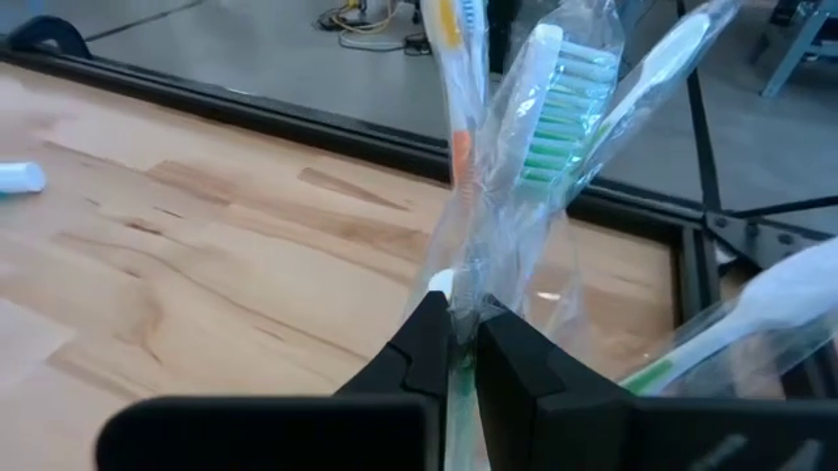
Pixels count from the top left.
Fingertips to the white cap at (21, 174), what's the distance in inches?
14.9in
